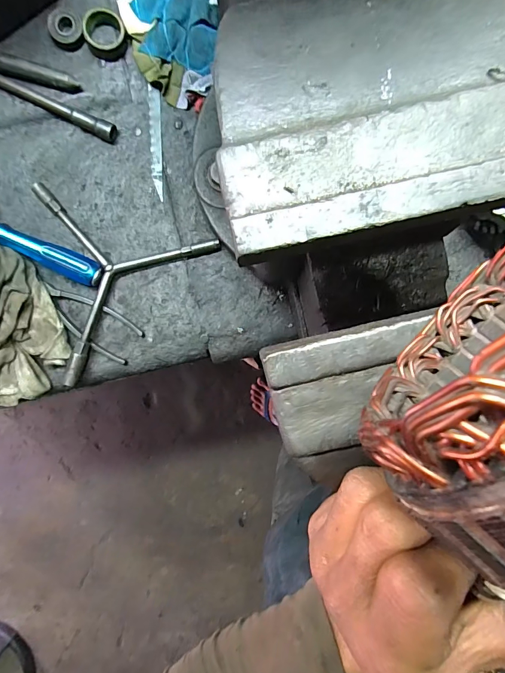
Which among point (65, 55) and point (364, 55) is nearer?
point (364, 55)

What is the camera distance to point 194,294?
16.62 inches

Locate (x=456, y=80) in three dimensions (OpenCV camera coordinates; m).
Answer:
(0.086, -0.107, 0.158)

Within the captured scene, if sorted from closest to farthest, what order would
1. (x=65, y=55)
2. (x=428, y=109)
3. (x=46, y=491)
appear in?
(x=428, y=109)
(x=65, y=55)
(x=46, y=491)

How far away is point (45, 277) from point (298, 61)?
35.8 centimetres

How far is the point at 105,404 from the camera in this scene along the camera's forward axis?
1.297 meters

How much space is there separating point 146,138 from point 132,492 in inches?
48.89

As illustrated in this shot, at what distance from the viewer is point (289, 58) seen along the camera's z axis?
16.6 centimetres

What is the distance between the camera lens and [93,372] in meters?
0.428

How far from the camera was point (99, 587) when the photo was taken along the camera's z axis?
52.48 inches

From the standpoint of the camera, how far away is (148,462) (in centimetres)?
132.5

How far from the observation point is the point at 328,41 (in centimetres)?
16.7

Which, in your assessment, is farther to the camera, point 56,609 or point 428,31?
point 56,609

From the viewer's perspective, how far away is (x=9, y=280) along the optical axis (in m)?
0.389

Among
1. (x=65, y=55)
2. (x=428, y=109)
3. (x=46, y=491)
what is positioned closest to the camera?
(x=428, y=109)

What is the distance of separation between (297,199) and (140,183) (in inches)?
12.50

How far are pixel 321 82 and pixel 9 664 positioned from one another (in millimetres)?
1974

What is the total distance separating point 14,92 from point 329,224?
43.0 centimetres

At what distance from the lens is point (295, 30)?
171 millimetres

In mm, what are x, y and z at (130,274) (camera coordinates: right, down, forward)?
(-135, -67, 421)

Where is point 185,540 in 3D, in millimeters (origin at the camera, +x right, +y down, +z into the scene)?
(-244, 758, 1367)

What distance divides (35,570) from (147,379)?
0.823m
